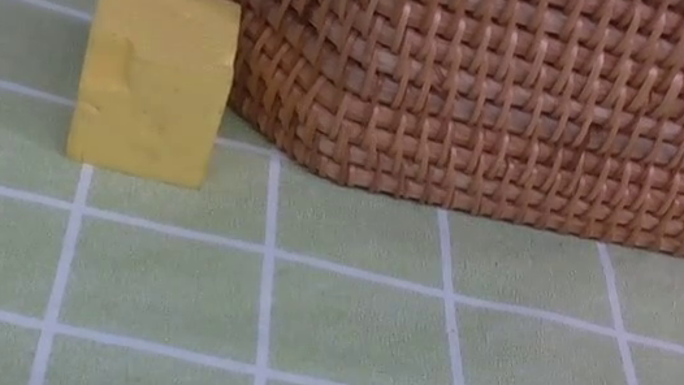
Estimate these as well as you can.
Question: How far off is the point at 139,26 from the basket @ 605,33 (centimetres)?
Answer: My estimate is 10.8cm.

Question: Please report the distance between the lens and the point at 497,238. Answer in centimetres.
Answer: 31.2cm, roughly.

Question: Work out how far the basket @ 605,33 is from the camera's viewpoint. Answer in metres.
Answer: The basket @ 605,33 sits about 0.284m away.

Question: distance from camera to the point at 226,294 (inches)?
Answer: 10.5in.

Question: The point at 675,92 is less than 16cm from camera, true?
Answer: no

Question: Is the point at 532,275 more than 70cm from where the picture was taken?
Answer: no

